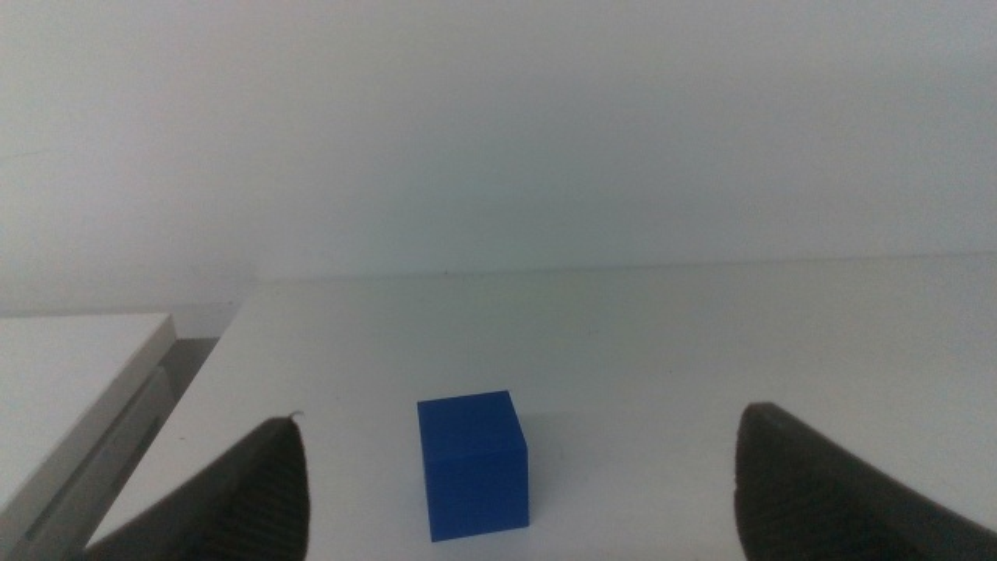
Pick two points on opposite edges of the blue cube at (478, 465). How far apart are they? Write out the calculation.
Physical size ≈ 4.9 cm
Edge pixels: (424, 471), (527, 460)
Size in the image = √((527 - 424)² + (471 - 460)²) = 104 px
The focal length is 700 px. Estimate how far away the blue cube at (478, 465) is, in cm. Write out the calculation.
Distance from the camera = focal length · physical size / size in the image = 700 · 4.9 / 104 = 33.0 cm
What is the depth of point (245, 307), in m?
0.590
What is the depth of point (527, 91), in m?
0.565
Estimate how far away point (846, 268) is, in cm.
62.3
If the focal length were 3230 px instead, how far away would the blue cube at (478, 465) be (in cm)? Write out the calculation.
Distance from the camera = focal length · physical size / size in the image = 3230 · 4.9 / 104 = 152.2 cm
